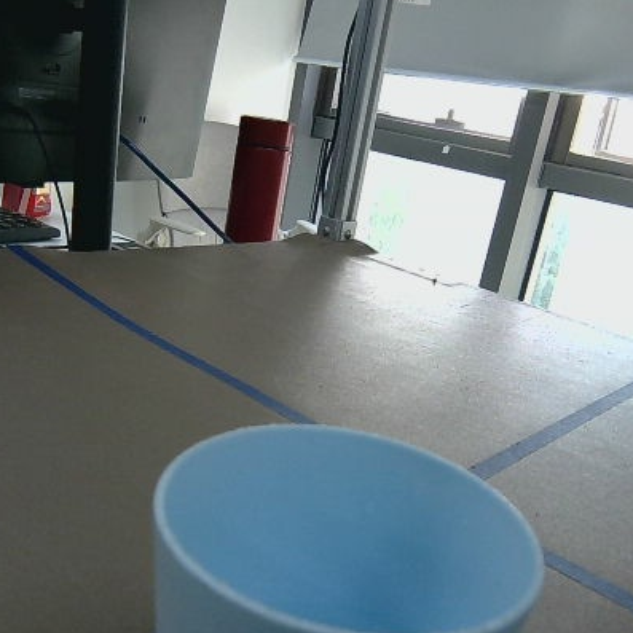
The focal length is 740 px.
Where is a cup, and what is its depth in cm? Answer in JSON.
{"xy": [343, 573], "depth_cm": 19.1}
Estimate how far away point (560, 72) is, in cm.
189.1
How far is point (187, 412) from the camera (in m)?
0.377
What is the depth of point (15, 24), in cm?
65.2
